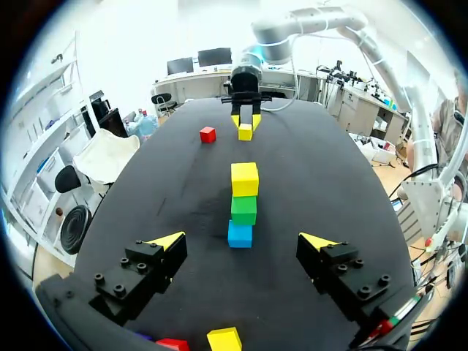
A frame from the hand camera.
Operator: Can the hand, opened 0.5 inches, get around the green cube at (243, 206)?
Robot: no
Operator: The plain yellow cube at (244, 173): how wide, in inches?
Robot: approx. 1.2 inches
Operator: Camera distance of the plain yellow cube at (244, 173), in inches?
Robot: approx. 7.2 inches
